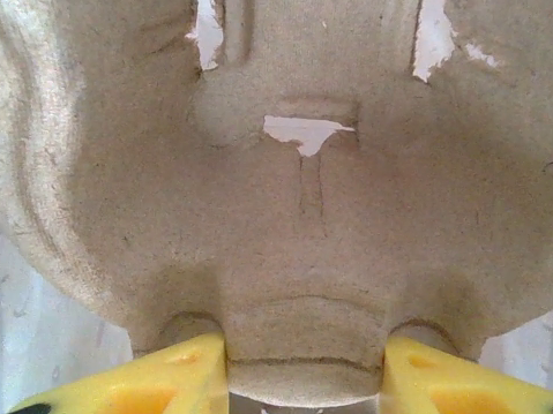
The surface at (x=475, y=221) lies at a distance from the surface at (x=59, y=42) of about 3.1 inches.
In this image, the depth of the surface at (x=453, y=412) is roughly 2.8 inches.
From the viewpoint of this photo, the surface at (x=475, y=221) is 3.5 inches away.
The straight-line distance between the surface at (x=36, y=243) and the surface at (x=453, y=412) is 2.9 inches.
The camera is separated from the surface at (x=223, y=92) by 4.5 inches.
The surface at (x=234, y=232) is at a depth of 3.7 inches.
